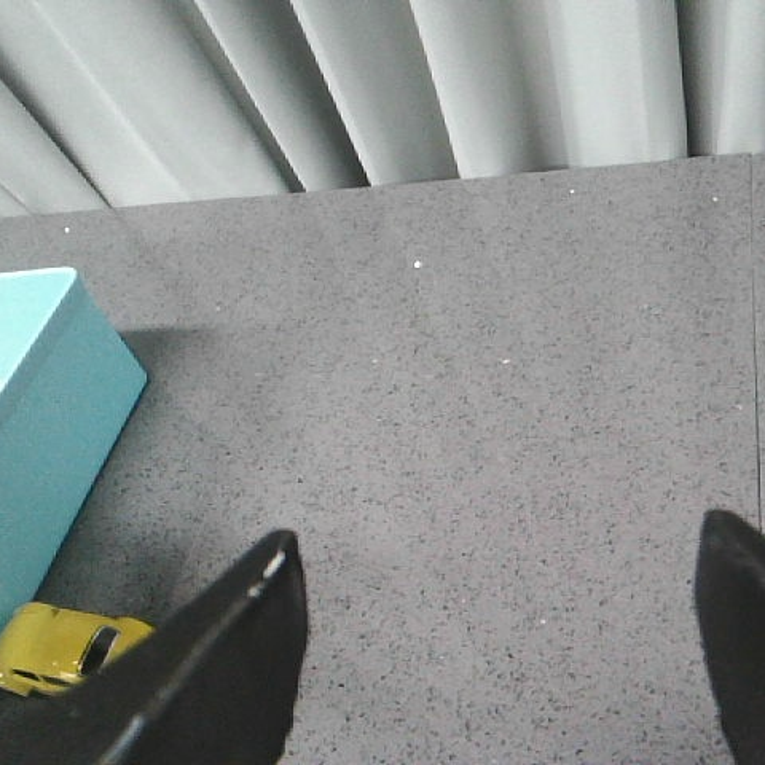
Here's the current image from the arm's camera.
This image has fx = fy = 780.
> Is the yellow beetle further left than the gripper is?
Yes.
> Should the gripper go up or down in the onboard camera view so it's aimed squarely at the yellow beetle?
Down.
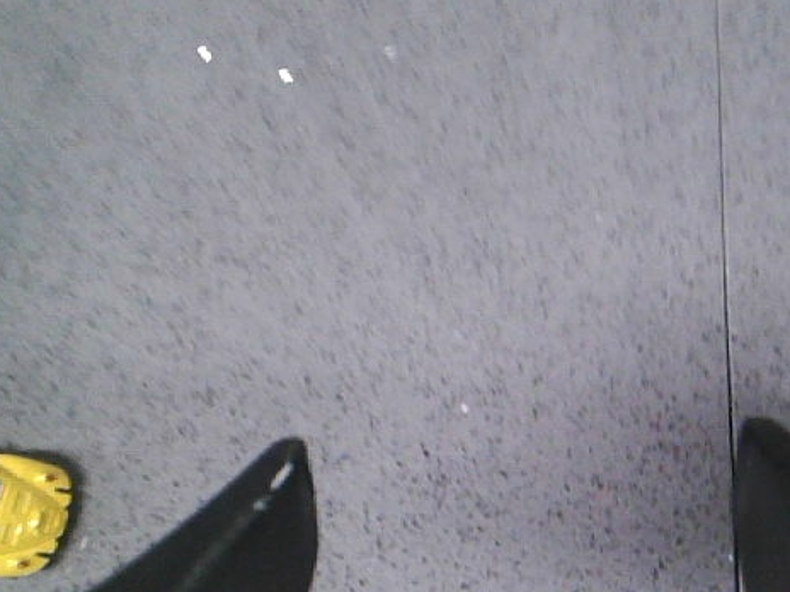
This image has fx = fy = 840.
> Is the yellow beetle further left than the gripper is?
Yes.
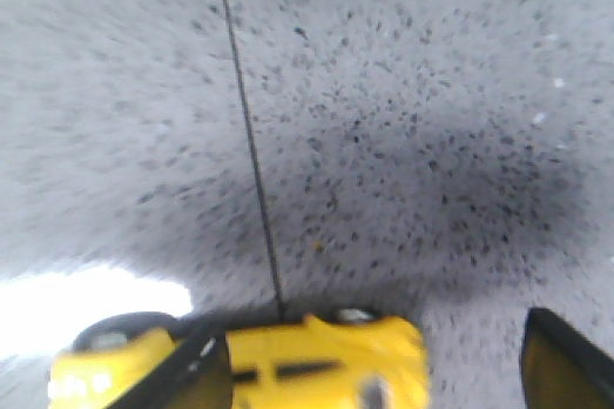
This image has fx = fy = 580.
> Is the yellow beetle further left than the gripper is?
Yes.
